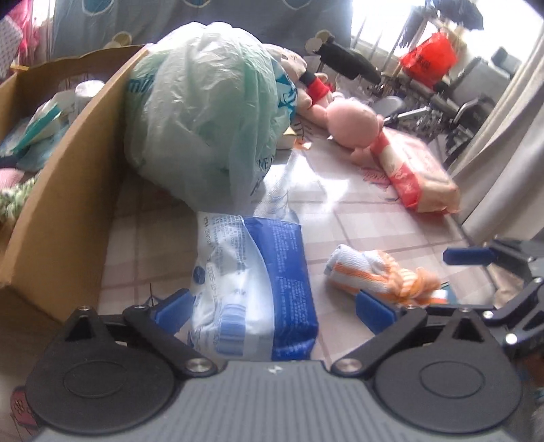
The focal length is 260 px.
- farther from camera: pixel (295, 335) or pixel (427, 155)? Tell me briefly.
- Farther: pixel (427, 155)
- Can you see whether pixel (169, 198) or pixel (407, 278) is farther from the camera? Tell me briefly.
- Pixel (169, 198) is further away.
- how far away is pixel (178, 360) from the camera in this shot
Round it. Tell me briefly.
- Roughly 6 centimeters from the viewpoint.
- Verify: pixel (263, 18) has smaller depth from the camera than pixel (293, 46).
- Yep.
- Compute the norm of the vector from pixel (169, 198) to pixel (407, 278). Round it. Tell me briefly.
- About 26 centimeters, straight-line.
